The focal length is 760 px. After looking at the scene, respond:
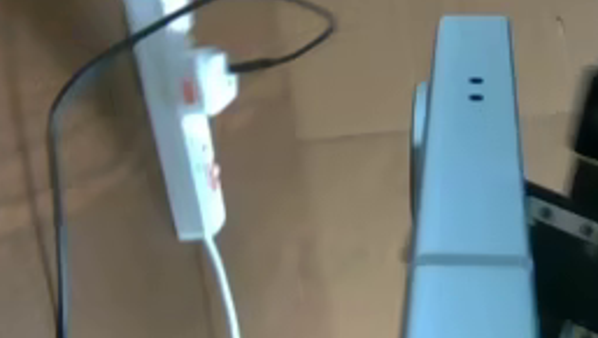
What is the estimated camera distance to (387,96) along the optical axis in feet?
3.31

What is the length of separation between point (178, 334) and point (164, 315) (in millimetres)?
27

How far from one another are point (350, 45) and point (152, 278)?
0.51m

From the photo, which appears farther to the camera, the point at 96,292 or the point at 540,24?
the point at 540,24

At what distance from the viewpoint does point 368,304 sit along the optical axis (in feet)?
3.56

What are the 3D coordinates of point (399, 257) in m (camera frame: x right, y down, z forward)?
(0.143, 0.124, 1.055)

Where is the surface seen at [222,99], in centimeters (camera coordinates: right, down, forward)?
(-5.6, -5.4, 62.4)

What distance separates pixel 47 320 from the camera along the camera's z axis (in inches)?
18.31

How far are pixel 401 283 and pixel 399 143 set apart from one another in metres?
0.20

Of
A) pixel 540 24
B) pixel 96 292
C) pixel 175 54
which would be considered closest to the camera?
pixel 96 292

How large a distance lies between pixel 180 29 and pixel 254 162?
263mm

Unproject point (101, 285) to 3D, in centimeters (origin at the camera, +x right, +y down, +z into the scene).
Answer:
(-12.4, 7.7, 52.4)

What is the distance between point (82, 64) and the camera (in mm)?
539

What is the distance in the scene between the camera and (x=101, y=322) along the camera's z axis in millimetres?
518

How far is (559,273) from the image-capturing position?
31.4cm

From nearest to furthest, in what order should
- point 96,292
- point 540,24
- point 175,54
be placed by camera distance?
point 96,292, point 175,54, point 540,24

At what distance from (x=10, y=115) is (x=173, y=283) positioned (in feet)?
0.72

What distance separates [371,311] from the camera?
108.5 centimetres

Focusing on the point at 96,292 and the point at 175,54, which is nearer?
the point at 96,292

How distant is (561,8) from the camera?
0.91 m

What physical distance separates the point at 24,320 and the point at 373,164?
648mm

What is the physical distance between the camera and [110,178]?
556mm
